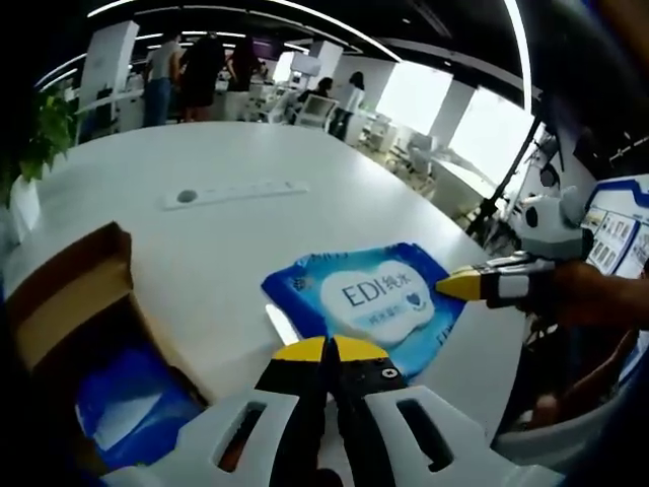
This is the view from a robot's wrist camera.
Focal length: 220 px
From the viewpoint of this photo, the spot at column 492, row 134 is 3.09 m away.
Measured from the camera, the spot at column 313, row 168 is 0.56 m away.
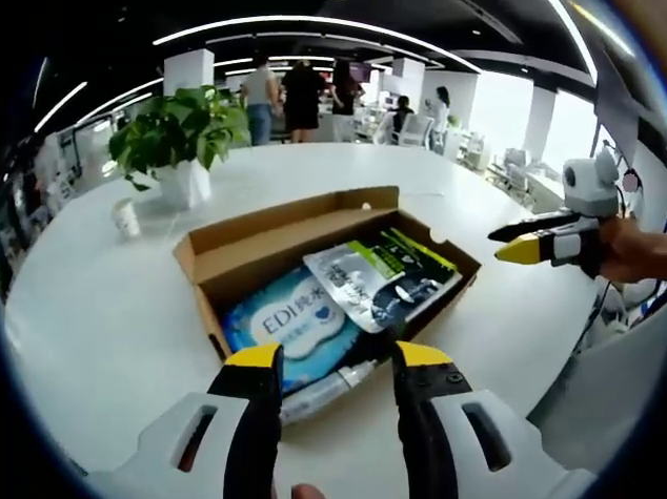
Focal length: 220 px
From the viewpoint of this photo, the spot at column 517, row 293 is 0.31 m away.
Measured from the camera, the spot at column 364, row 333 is 0.20 m away.
